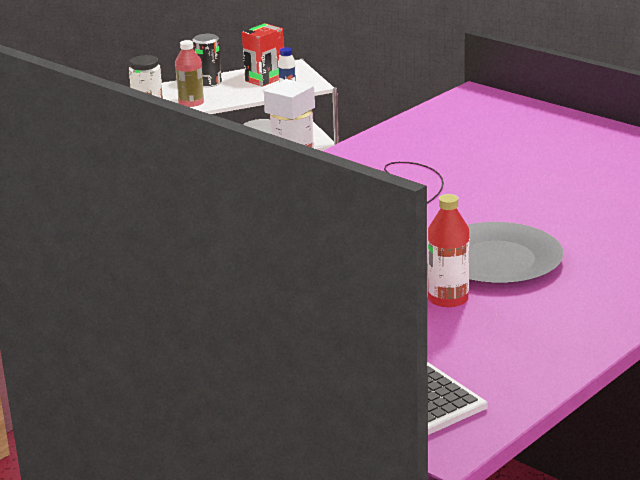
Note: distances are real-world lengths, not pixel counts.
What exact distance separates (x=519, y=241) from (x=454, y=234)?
270 millimetres

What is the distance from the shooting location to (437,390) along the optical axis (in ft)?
6.791

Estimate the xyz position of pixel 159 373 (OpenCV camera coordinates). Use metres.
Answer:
(-0.233, 0.194, 2.118)

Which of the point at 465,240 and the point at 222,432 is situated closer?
the point at 222,432

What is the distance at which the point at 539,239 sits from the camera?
248.2cm

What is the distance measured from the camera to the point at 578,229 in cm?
253.7

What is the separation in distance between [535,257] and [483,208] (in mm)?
213

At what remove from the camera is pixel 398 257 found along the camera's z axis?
168.5cm

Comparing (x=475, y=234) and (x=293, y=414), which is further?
(x=475, y=234)

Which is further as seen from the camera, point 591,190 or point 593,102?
point 593,102

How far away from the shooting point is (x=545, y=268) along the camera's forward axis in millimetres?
2386

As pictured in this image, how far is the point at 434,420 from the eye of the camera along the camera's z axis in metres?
2.009

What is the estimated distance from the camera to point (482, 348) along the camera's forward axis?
86.56 inches

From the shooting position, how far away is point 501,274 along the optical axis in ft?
7.856

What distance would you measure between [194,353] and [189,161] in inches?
11.85

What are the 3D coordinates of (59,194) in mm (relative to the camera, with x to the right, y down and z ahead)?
(-380, -66, 2126)

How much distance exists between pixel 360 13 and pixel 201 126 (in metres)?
3.111
